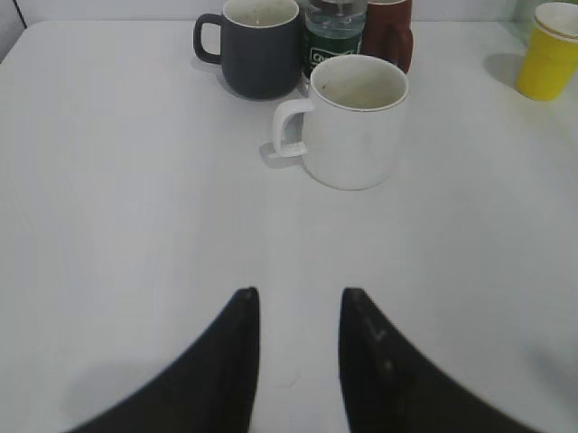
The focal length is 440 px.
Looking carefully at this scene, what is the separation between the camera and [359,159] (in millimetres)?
370

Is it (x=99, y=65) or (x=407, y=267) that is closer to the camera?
(x=407, y=267)

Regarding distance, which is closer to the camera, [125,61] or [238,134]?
[238,134]

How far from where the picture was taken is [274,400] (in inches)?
10.88

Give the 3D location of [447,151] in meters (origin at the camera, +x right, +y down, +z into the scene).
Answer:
(0.154, -0.049, 0.435)

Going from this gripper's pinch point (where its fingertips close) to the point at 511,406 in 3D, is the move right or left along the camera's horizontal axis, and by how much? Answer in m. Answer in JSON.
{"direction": "right", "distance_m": 0.134}

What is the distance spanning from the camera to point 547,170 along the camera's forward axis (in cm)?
42.0

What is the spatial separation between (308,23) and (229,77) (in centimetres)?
10.1

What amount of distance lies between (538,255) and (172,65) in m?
0.429

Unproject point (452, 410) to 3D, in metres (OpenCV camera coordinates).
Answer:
(0.024, 0.031, 0.066)

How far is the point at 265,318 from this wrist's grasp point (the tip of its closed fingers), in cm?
19.9

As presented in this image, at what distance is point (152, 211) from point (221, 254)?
0.076 meters

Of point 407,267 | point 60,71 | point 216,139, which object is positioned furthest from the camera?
point 60,71

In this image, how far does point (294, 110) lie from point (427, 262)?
0.525ft

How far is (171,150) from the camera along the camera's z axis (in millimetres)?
427

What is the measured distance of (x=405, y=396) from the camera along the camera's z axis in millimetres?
71

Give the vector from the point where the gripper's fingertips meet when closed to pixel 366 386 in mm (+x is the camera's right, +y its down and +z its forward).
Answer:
(12, 1, -33)

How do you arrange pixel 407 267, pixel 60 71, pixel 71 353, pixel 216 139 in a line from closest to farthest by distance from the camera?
pixel 71 353, pixel 407 267, pixel 216 139, pixel 60 71

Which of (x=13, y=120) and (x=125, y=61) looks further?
(x=125, y=61)

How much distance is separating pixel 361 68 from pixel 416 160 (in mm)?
103

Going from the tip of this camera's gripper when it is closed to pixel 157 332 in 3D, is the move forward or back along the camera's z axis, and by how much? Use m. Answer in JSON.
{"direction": "forward", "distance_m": 0.184}

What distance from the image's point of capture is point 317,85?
1.256ft

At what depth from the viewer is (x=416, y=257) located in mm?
349

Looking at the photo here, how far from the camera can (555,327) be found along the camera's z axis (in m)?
0.313

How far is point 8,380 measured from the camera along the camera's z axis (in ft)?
0.919

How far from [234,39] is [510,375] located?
14.49 inches

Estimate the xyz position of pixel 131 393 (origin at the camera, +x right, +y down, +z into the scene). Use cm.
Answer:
(-9.7, 11.9, 27.7)
